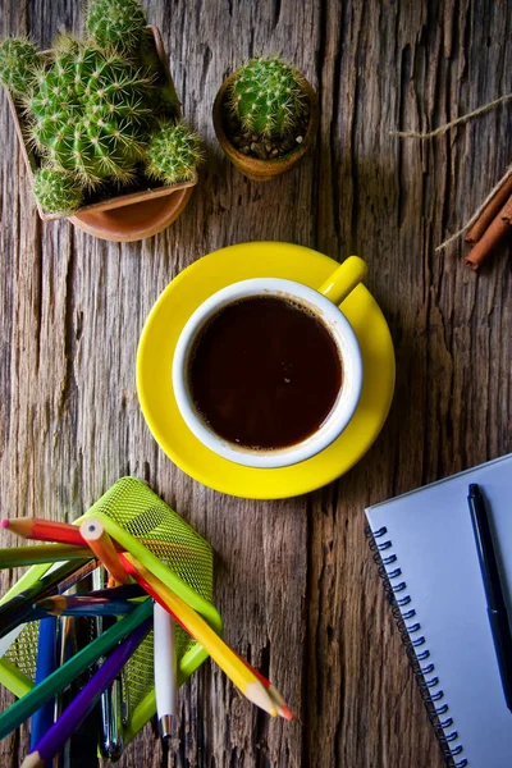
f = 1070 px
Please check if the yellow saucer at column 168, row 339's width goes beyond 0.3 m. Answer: no
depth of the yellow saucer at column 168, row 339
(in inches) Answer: Seen from the camera, the yellow saucer at column 168, row 339 lies at a depth of 24.5 in.
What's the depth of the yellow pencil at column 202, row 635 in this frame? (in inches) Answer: Along the camera's viewing axis, the yellow pencil at column 202, row 635 is 20.1 in out.
